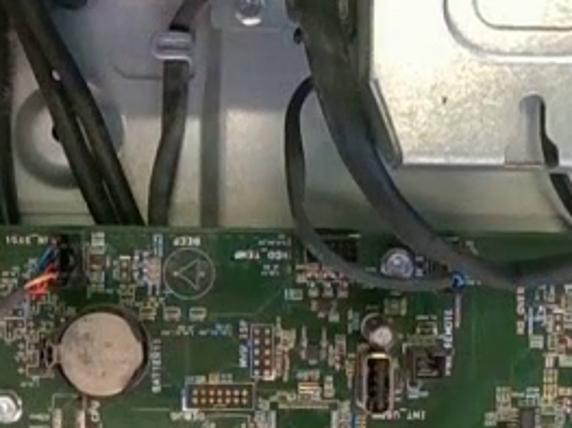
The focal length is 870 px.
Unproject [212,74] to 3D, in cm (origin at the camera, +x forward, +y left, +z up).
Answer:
(22.5, 1.9, 3.6)

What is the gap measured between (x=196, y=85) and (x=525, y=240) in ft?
0.301

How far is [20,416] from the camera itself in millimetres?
208

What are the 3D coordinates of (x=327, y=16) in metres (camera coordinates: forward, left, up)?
(0.143, -0.007, 0.032)

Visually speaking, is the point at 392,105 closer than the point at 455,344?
Yes

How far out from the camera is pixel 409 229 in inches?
6.25

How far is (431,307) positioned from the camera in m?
0.211

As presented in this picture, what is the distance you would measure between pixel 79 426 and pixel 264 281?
0.057 metres

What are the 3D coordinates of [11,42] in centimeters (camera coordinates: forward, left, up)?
(22.5, 7.1, 4.4)

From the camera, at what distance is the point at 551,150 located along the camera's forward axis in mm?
129

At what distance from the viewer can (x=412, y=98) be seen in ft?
0.423

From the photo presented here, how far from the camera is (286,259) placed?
211 millimetres

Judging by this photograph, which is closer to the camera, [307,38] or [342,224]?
[307,38]

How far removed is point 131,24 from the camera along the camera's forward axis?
0.747 feet

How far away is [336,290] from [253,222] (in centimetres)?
2.9

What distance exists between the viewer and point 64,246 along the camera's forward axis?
194 mm

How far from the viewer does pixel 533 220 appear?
22.3 centimetres

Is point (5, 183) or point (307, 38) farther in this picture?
point (5, 183)

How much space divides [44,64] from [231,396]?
9.5 centimetres

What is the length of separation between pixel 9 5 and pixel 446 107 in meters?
0.131

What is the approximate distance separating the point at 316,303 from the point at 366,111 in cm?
8.0
